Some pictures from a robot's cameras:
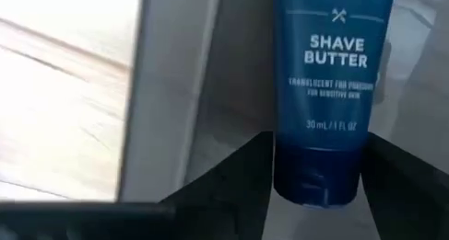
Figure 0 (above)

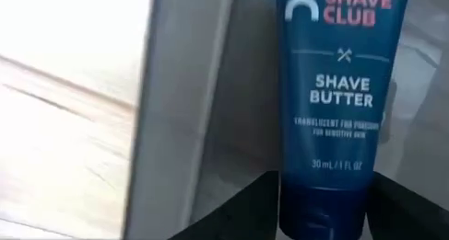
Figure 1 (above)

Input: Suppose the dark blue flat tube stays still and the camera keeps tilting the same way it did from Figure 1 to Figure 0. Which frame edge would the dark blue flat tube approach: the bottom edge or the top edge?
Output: The top edge.
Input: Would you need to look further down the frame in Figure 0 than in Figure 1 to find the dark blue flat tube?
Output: No.
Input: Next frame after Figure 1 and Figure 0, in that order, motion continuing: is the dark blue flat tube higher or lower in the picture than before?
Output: Higher.
